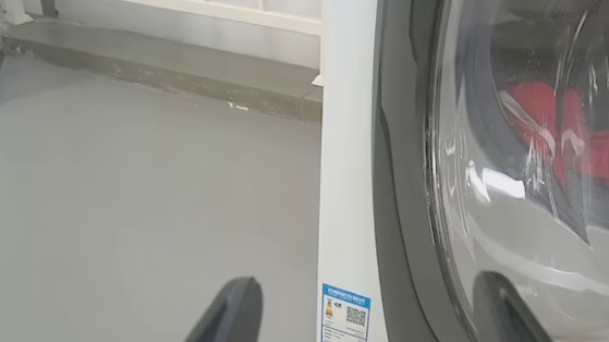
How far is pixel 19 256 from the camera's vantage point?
0.937m

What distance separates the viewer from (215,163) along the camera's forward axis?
46.41 inches

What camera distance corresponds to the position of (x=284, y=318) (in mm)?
808

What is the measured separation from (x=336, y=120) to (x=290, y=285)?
0.382m

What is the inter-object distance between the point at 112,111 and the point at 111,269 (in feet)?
1.917

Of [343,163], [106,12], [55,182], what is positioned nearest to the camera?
[343,163]

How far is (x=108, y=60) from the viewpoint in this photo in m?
1.433

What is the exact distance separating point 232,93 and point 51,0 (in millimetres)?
611

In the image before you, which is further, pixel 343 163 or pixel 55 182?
pixel 55 182

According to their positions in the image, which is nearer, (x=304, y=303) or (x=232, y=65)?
(x=304, y=303)

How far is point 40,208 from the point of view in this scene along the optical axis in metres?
1.047

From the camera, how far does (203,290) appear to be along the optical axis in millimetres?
862

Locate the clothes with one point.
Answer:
(592, 144)

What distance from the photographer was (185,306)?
0.836 m

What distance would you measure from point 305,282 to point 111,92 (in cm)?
88.8

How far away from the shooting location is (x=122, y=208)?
104.8 centimetres

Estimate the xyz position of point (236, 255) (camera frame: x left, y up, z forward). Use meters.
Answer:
(0.115, -0.150, 0.931)

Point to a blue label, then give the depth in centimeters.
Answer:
[345,319], 68.8 centimeters

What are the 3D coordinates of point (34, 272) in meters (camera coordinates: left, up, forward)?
(0.430, -0.168, 0.900)
